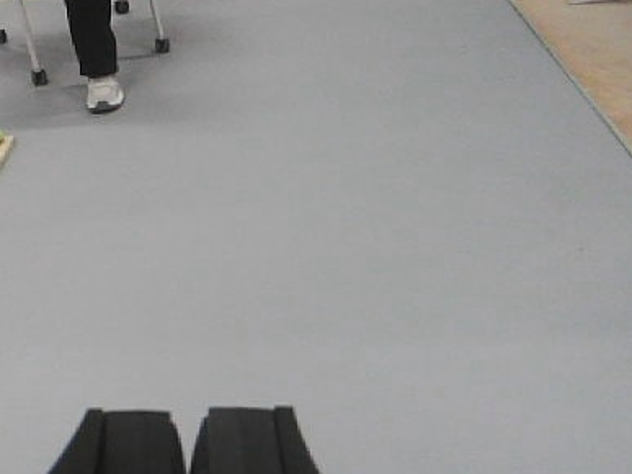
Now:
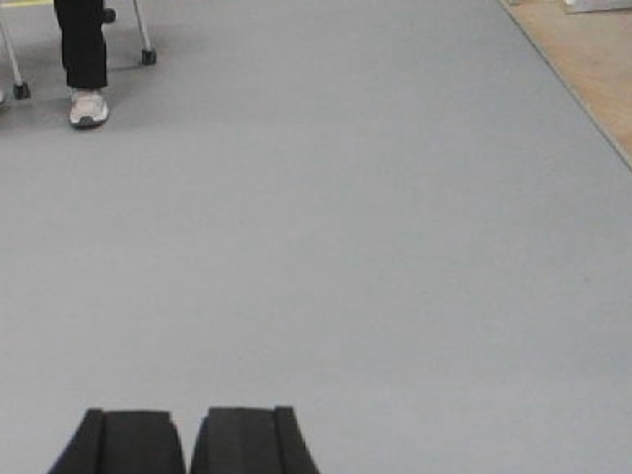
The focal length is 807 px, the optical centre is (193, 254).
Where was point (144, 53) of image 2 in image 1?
[158, 42]
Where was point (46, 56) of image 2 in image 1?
[61, 45]
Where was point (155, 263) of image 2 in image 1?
[171, 235]
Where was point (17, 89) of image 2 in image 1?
[35, 75]
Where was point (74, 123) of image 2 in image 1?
[90, 108]
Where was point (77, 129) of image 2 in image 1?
[93, 114]
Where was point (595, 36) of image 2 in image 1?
[595, 25]
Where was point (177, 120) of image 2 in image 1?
[190, 104]
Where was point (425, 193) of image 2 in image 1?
[428, 171]
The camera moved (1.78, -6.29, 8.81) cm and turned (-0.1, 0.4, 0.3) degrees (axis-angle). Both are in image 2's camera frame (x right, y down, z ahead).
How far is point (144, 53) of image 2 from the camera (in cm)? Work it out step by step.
Match in image 1: (158, 42)
Lens distortion: small
Without the rotation = (158, 42) rotated by (0.1, -0.4, -0.3) degrees = (151, 41)
Disparity in y = 41 - 53 = -12 px
Pixels from centre = 41 - 254 = -213 px
Depth = (focal length * move down - pixels from centre * move ahead) / disparity = (807 * (-6.29) - (-213) * 8.81) / (-12) = (-5076.03 - (-1876.53)) / (-12) = -3199.5 / (-12) = 266.6 cm
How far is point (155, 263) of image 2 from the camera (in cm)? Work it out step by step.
Match in image 1: (171, 235)
Lens distortion: small
Without the rotation = (171, 235) rotated by (0.1, -0.4, -0.3) degrees = (165, 234)
Disparity in y = 234 - 263 = -29 px
Pixels from centre = 234 - 254 = -20 px
Depth = (focal length * move down - pixels from centre * move ahead) / disparity = (807 * (-6.29) - (-20) * 8.81) / (-29) = (-5076.03 - (-176.2)) / (-29) = -4899.83 / (-29) = 169.0 cm
